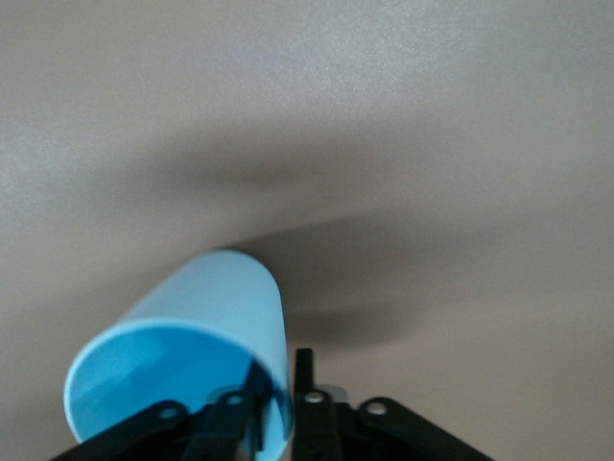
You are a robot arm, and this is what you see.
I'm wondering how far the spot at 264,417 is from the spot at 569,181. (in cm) Roughly 17.2 centimetres
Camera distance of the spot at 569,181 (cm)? Roughly 17.5 centimetres
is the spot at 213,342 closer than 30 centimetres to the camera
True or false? True
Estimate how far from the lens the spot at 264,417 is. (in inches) Roughly 5.2 inches
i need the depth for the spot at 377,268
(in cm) Roughly 19.2 centimetres
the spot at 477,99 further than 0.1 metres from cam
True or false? True
